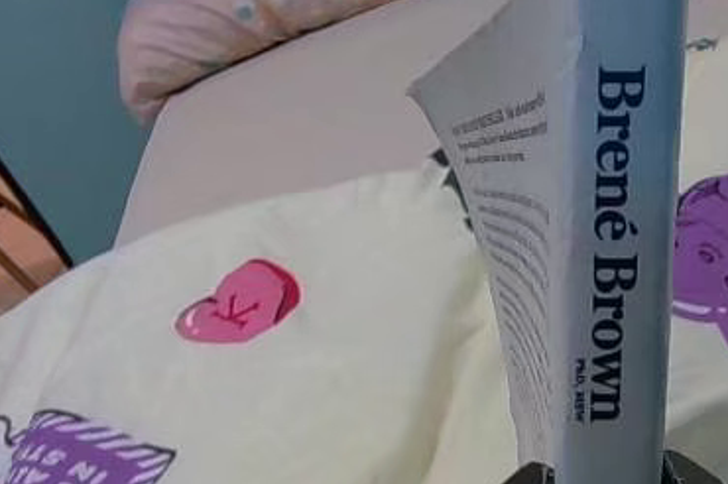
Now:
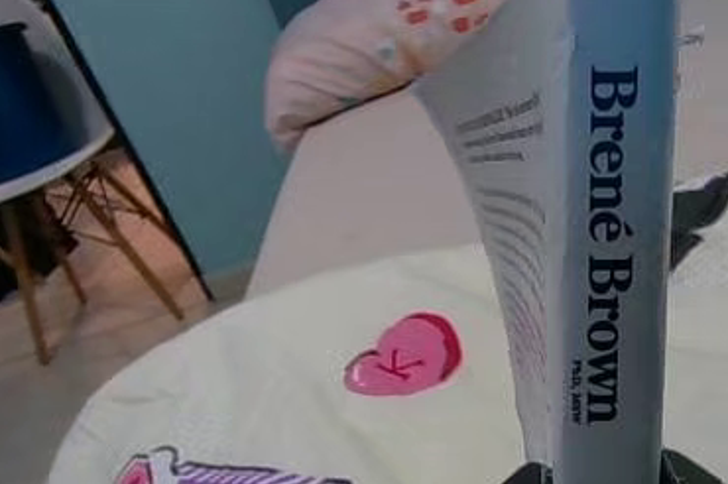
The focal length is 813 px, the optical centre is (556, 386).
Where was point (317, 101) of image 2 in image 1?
[176, 67]
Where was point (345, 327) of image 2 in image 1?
[182, 280]
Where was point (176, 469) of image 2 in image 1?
[10, 440]
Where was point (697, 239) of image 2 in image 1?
hidden
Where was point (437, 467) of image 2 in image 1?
[272, 405]
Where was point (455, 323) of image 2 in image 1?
[291, 267]
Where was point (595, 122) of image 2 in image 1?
moved
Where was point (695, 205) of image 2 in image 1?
hidden
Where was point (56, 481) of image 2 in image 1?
out of view
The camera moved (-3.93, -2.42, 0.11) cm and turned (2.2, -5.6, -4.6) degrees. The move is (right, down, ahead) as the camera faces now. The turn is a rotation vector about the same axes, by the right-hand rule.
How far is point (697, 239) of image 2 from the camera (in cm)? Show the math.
In image 1: hidden, so can't triangulate
Estimated depth: about 51.7 cm
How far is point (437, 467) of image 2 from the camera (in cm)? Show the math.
In image 1: (272, 405)
Lens distortion: small
Without the rotation = (272, 405) rotated by (-2.2, 5.6, 4.6) degrees = (356, 416)
Disparity in x = 356 - 437 = -81 px
Pixels from centre = 356 - 556 = -200 px
Depth = (focal length * move right - pixels from centre * move ahead) / disparity = (813 * (-3.93) - (-200) * 0.11) / (-81) = (-3195.09 - (-22)) / (-81) = -3173.09 / (-81) = 39.2 cm
